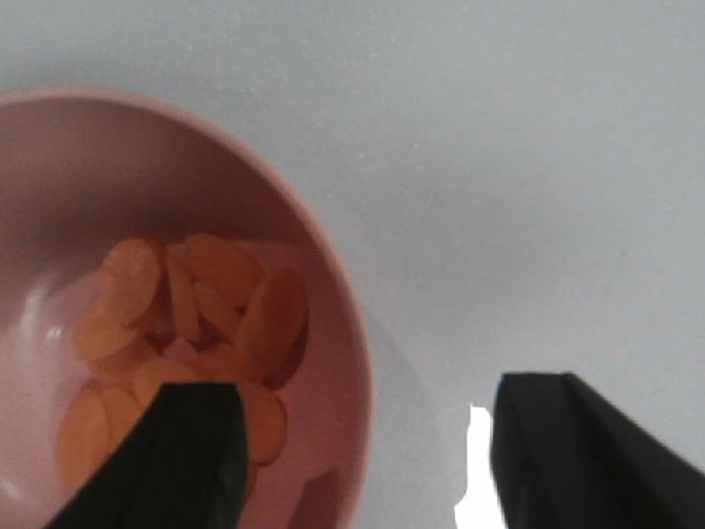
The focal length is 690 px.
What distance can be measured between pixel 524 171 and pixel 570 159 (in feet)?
0.04

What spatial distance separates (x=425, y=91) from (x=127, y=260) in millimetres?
102

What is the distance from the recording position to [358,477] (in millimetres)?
160

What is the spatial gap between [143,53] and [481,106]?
0.11 m

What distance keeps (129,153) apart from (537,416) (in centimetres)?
12.5

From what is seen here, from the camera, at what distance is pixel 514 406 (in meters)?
0.10

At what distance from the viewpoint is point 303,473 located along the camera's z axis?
180 mm

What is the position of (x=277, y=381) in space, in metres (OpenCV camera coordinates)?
(-0.021, 0.033, 0.201)

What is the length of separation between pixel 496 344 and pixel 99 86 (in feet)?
0.48

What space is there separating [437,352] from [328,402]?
44mm

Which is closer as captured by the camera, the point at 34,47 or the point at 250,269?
the point at 250,269

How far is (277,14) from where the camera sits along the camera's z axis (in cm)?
21.3

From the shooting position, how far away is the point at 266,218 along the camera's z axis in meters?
0.18

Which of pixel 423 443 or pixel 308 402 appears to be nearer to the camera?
pixel 308 402

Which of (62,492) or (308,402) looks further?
(62,492)

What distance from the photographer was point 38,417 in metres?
0.21

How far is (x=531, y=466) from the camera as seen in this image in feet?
0.31

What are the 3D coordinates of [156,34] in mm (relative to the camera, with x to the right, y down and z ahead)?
(-61, -72, 216)

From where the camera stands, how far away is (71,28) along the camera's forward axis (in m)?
0.22

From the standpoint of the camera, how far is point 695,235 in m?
0.20

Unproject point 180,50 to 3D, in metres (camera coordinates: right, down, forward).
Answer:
(-0.054, -0.067, 0.215)
